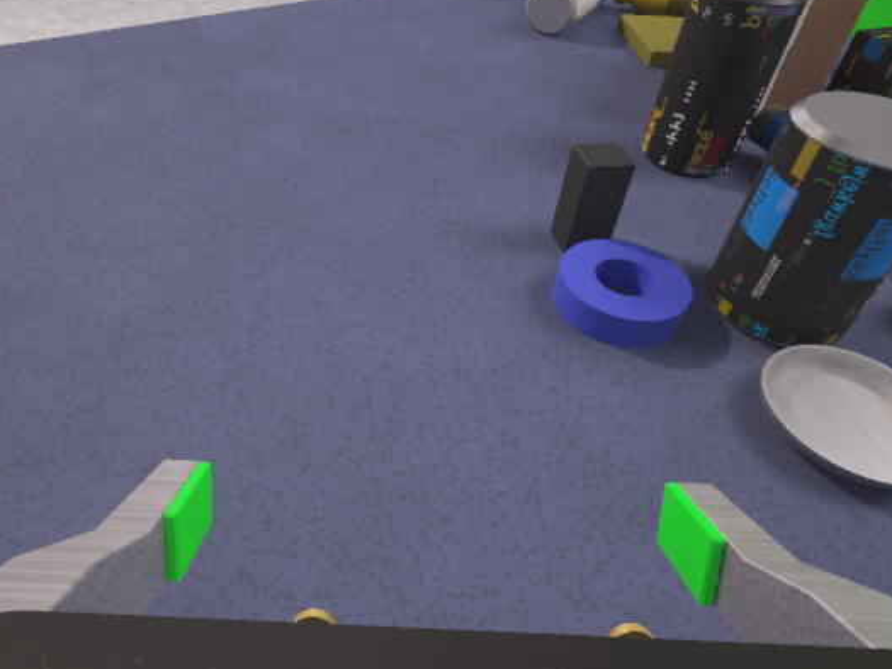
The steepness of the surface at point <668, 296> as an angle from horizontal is 0 deg.
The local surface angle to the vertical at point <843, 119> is 90 deg.
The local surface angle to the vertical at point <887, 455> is 90 deg.
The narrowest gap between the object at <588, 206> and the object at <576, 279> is 0.4 in.
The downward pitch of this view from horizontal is 43 deg.
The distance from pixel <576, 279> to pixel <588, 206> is 2.0 in.
